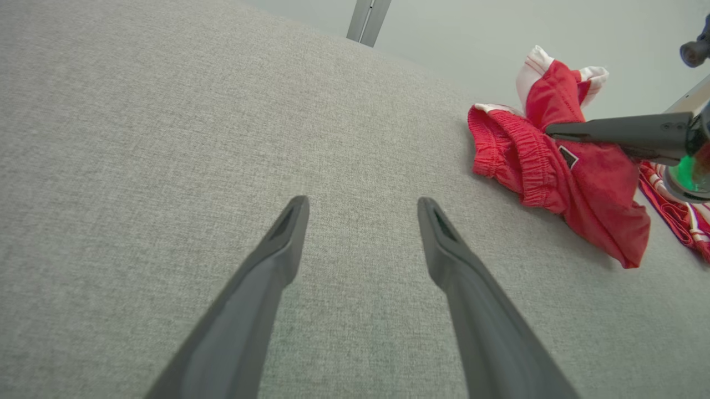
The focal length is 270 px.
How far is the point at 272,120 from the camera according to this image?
20.0 centimetres

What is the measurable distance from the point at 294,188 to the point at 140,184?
82mm

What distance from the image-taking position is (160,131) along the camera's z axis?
0.16 meters

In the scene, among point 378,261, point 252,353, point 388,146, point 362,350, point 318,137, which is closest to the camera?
point 252,353

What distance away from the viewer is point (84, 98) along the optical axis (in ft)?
0.52

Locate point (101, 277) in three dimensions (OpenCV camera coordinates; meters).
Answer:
(-0.111, 0.038, 0.112)

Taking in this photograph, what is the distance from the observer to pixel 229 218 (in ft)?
0.48

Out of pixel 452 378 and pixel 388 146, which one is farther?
pixel 388 146

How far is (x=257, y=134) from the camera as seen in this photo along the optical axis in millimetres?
186

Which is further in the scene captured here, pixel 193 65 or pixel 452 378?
pixel 193 65

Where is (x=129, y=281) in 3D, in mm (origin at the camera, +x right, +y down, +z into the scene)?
(-100, 41, 115)

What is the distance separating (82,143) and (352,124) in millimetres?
174

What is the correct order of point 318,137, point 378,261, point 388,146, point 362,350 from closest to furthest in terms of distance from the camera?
1. point 362,350
2. point 378,261
3. point 318,137
4. point 388,146

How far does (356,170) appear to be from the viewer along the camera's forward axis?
0.644ft

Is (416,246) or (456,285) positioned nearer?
(456,285)

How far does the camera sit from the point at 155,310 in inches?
4.45

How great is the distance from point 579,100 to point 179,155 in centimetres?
31.1

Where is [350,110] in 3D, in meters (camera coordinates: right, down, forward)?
(-0.004, -0.070, 0.241)

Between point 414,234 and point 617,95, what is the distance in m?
1.01

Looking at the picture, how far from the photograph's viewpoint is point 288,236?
0.08 metres

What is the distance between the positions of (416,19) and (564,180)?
58.9cm

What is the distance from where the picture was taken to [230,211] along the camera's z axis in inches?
5.81

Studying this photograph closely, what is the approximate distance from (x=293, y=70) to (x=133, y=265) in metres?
0.20
